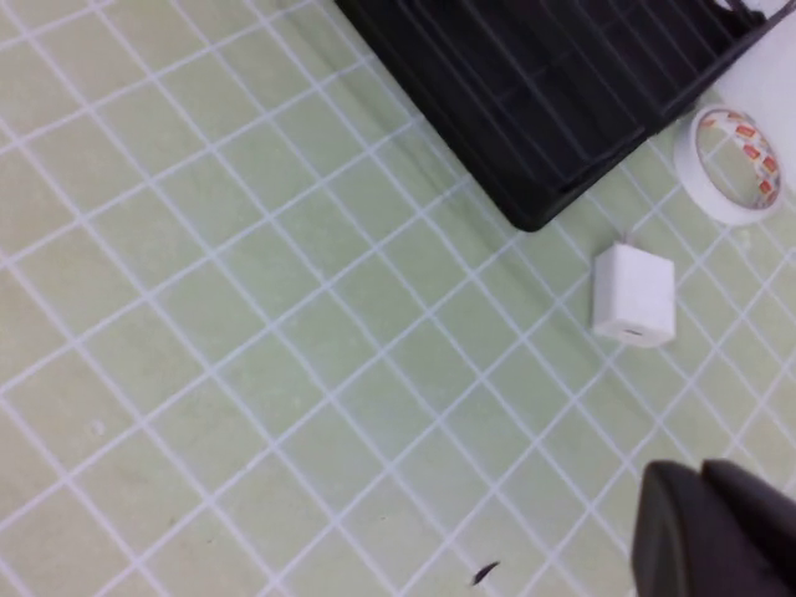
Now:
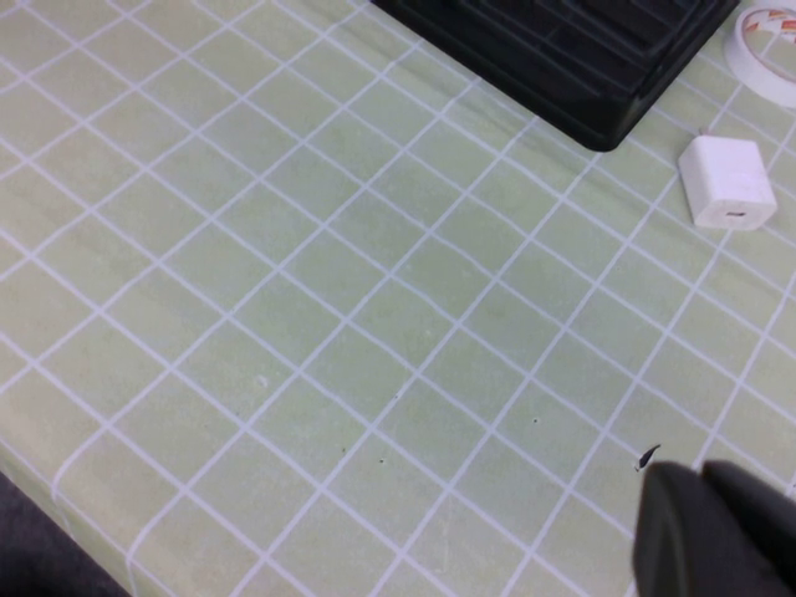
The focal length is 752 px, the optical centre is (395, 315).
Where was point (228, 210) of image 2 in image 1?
[105, 213]
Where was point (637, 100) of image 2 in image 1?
[569, 193]
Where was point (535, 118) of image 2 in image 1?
[467, 177]
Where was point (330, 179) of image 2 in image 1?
[232, 200]
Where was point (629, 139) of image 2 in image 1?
[554, 223]
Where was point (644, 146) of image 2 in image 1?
[567, 233]
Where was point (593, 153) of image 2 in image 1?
[516, 231]
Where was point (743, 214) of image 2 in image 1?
[640, 334]
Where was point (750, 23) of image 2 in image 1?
[708, 118]
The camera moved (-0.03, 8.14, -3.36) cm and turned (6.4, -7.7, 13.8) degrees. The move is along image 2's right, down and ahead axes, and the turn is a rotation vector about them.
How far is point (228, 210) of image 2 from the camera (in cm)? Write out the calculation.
Same point in image 1: (105, 213)
Lens distortion: small
Without the rotation = (105, 213) rotated by (-6.4, 7.7, -13.8) degrees = (211, 356)
Disparity in y = 356 - 210 = 146 px
Pixels from centre = 356 - 315 = 41 px
Depth = (focal length · move down - pixels from centre · move ahead) / disparity = (752 · 8.14 - 41 · (-3.36)) / 146 = (6121.28 - (-137.76)) / 146 = 6259.04 / 146 = 42.9 cm
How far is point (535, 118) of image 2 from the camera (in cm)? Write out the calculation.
Same point in image 1: (467, 177)
Lens distortion: small
Without the rotation = (467, 177) rotated by (-6.4, 7.7, -13.8) degrees = (543, 235)
Disparity in y = 235 - 118 = 117 px
Pixels from centre = 235 - 315 = -80 px
Depth = (focal length · move down - pixels from centre · move ahead) / disparity = (752 · 8.14 - (-80) · (-3.36)) / 117 = (6121.28 - 268.8) / 117 = 5852.48 / 117 = 50.0 cm
